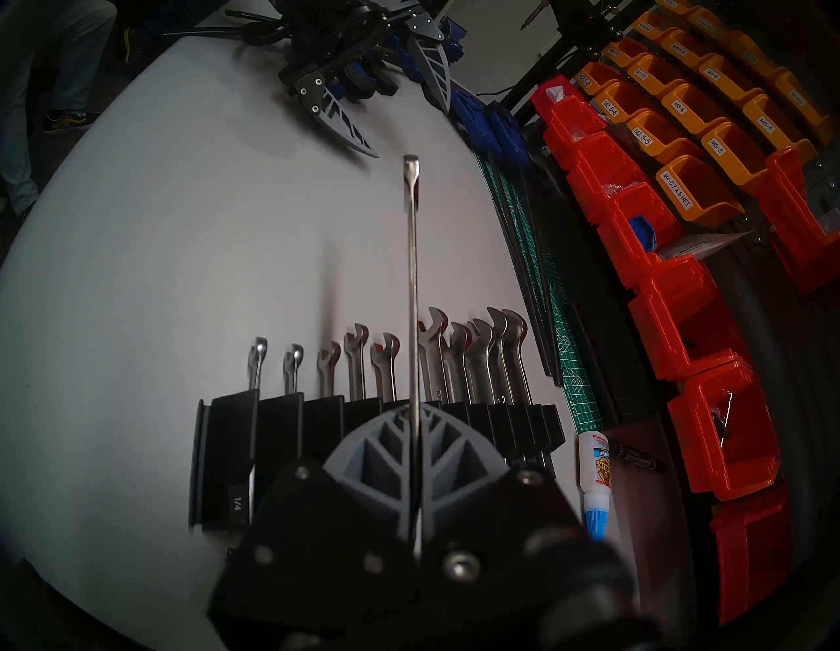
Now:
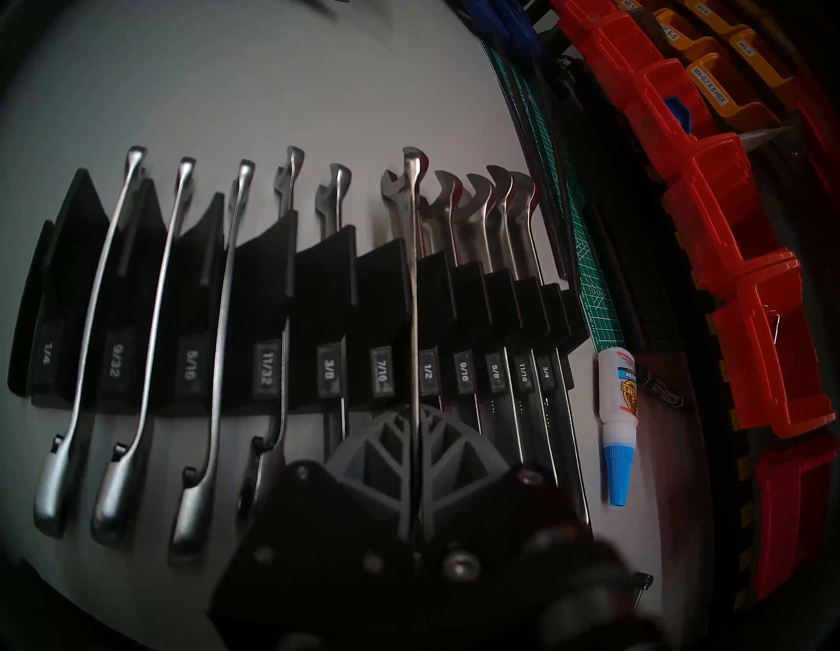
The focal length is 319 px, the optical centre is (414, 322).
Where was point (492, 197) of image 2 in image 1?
[492, 338]
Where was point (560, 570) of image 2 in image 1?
on the gripper
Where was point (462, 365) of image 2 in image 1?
hidden
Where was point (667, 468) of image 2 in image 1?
[643, 521]
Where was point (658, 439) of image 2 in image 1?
[633, 498]
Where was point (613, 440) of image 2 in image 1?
[591, 506]
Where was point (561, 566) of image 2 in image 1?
on the gripper
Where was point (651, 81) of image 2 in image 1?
[620, 206]
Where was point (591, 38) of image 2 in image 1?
[572, 159]
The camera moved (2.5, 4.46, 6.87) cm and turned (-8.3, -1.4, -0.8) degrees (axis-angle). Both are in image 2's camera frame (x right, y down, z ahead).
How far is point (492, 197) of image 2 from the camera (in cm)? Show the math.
Same point in image 1: (492, 338)
Lens distortion: small
With the camera's turn undone = (492, 338) rotated by (8.3, 1.4, 0.8) degrees = (501, 293)
Disparity in y = 293 - 197 = 96 px
Pixels from centre = 293 - 322 = -29 px
Depth = (focal length * move down - pixels from centre * move ahead) / disparity = (319 * 4.46 - (-29) * 6.87) / 96 = (1422.74 - (-199.23)) / 96 = 1621.97 / 96 = 16.9 cm
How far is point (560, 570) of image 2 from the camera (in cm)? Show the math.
Same point in image 1: it moves with the camera, so can't triangulate
Depth by eye ≈ 4.6 cm
